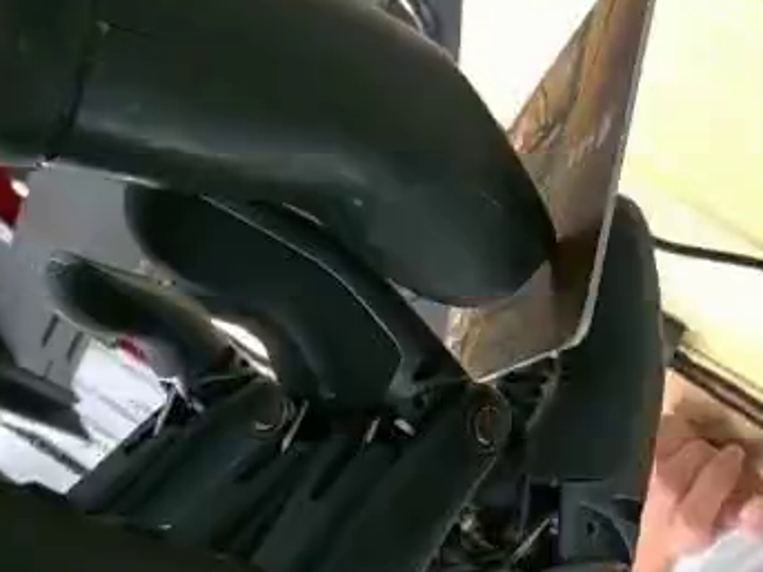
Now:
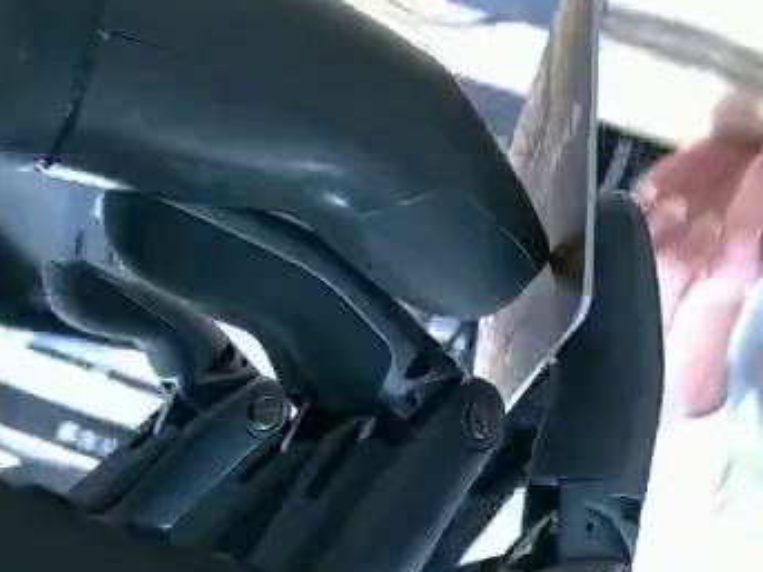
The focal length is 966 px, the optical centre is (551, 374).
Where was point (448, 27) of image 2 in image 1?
hidden
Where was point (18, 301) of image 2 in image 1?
out of view
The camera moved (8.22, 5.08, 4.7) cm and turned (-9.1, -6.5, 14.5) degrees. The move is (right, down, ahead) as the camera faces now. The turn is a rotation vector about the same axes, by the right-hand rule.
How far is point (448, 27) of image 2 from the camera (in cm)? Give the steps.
In image 1: hidden, so can't triangulate
Depth by eye: about 50.3 cm
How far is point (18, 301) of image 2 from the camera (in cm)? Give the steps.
In image 1: out of view, so can't triangulate
Depth by eye: about 104.6 cm
